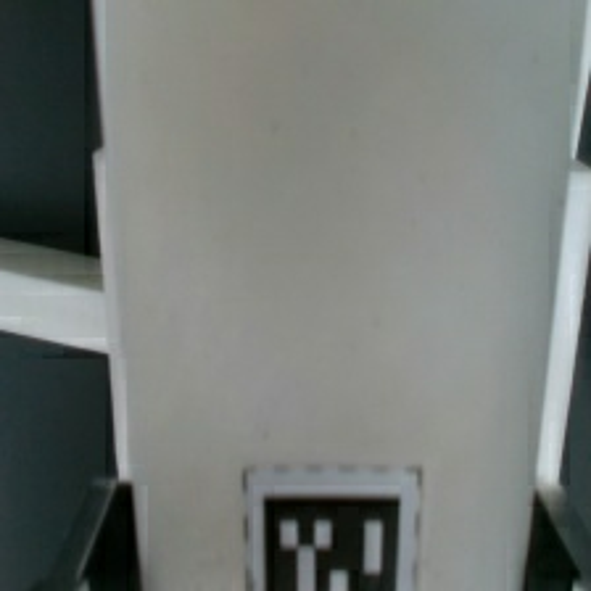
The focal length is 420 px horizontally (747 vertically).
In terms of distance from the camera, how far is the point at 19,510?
0.278 meters

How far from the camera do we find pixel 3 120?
0.773ft

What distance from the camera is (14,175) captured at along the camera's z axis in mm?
239

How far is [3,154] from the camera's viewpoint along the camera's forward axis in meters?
0.239

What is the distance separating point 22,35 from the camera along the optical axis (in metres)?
0.225

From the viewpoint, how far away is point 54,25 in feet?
0.729

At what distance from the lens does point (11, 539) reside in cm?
28.2
